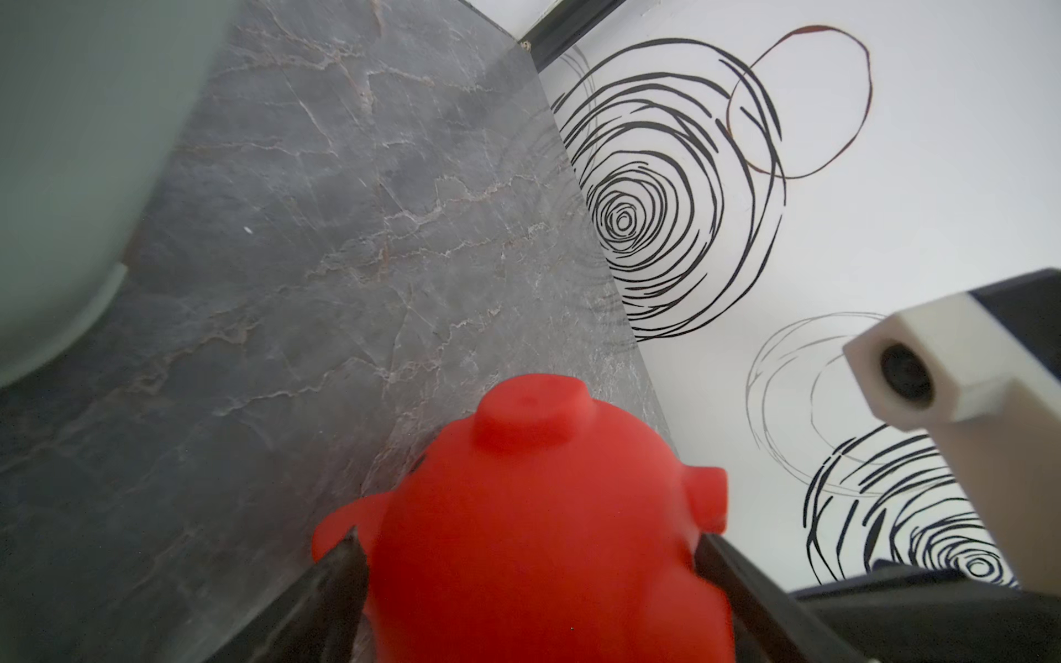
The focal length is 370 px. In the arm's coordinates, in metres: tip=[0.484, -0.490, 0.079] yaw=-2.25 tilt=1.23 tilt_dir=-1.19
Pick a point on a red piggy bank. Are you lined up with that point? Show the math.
Red piggy bank: at (528, 542)
Going straight down, the gripper lands at: (527, 545)
Offset right in the image ≈ -0.018 m
Offset up in the image ≈ 0.000 m
Image right, in the arm's axes = (cos(yaw), sin(yaw)) = (cos(-2.25), sin(-2.25)) = (-0.628, -0.778)
Image up, in the arm's axes = (-sin(yaw), cos(yaw)) = (0.778, -0.628)
Move = offset right * image right + offset up * image up = -0.018 * (-0.628, -0.778) + 0.000 * (0.778, -0.628) = (0.011, 0.014) m
Target = tip + move = (0.484, -0.490) + (0.011, 0.014) = (0.495, -0.476) m
Length of the move = sqrt(0.011^2 + 0.014^2) = 0.018 m
Lined up (within 0.02 m)? 0.018 < 0.02, so yes
